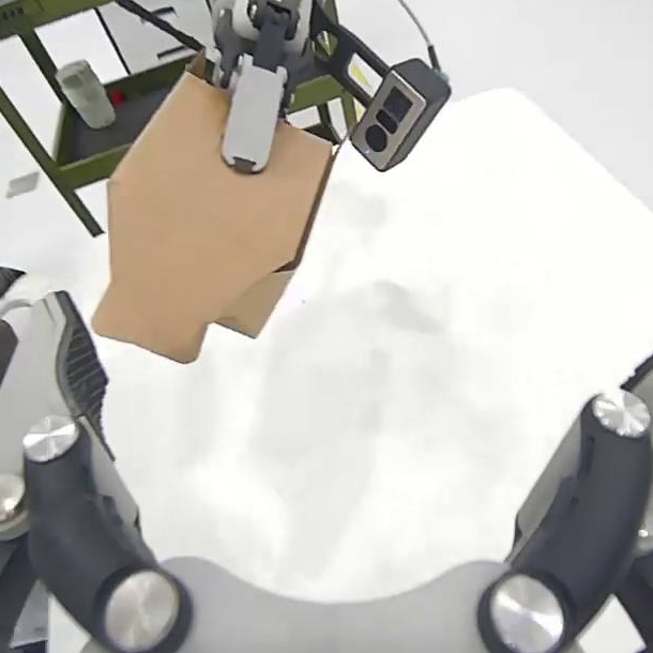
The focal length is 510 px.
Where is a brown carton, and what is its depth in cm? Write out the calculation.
Pixel: (204, 244)
Opposite edges: (108, 184), (291, 275)
Size in pixels = sqrt((291 - 108)^2 + (275 - 184)^2) = 204 px
Real size ≈ 8.4 cm
Distance = focal length * real size / size in pixels = 510 * 8.4 / 204 = 21.0 cm
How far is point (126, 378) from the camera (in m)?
0.493
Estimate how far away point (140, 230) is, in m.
0.213
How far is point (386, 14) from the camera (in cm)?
222.3
